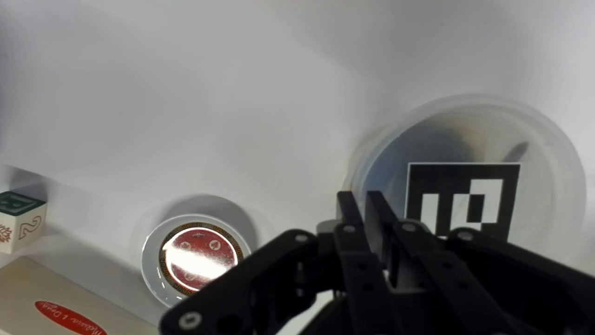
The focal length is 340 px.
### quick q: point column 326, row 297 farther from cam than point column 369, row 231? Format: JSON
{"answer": true}

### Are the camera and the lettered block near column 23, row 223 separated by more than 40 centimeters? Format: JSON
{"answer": false}

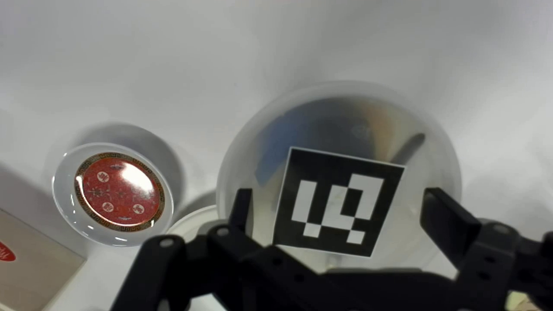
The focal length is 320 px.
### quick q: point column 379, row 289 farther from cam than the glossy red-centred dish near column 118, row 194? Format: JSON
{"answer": false}

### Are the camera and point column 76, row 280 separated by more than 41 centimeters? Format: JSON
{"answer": false}

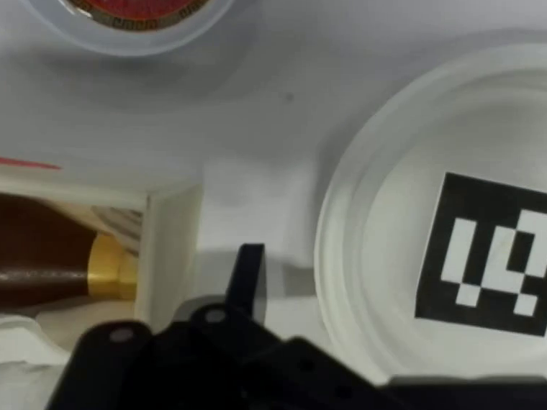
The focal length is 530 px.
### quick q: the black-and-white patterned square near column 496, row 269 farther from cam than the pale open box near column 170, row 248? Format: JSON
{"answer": true}

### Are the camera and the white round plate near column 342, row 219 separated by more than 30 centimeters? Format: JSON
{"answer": false}

